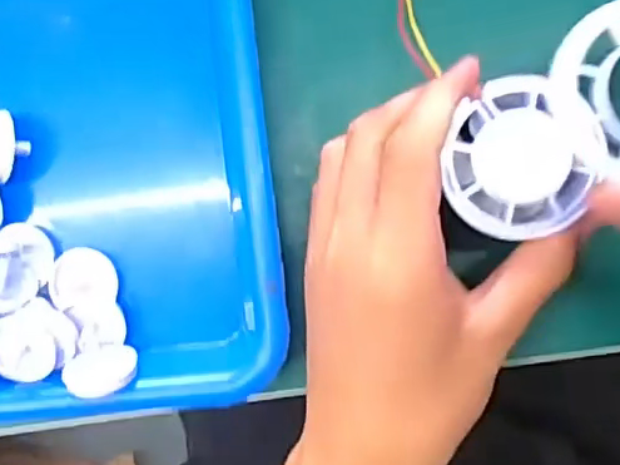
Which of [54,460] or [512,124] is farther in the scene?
[54,460]

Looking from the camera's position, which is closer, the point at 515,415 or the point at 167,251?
the point at 167,251

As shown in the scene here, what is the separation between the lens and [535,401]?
1.498 feet

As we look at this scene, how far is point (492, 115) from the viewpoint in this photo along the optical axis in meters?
0.255

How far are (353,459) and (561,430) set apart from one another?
0.787 ft

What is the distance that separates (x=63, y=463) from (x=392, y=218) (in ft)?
3.012

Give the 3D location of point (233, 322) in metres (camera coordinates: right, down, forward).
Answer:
(-0.034, 0.040, 0.308)

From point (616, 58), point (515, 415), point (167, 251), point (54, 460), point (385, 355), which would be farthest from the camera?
point (54, 460)

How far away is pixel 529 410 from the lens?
1.495 feet

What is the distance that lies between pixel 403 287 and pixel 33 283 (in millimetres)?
169

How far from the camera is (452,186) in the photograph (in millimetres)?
255

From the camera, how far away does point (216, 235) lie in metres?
0.310

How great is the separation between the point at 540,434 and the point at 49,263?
0.313 m

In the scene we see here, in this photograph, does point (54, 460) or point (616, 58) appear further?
point (54, 460)

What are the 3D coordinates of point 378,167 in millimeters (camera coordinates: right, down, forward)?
(24, -23, 258)

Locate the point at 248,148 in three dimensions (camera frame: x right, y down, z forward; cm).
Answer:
(-2.6, -3.4, 28.6)

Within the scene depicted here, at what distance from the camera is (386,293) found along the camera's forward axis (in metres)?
0.239

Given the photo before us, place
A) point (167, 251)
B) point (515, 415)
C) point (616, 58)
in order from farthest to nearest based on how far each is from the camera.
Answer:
point (515, 415) > point (167, 251) > point (616, 58)

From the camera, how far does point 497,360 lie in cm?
25.6

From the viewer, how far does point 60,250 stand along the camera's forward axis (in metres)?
0.310

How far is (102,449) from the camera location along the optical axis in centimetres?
103.6

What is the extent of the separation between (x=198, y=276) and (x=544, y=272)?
142 mm

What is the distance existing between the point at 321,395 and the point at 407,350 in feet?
0.147
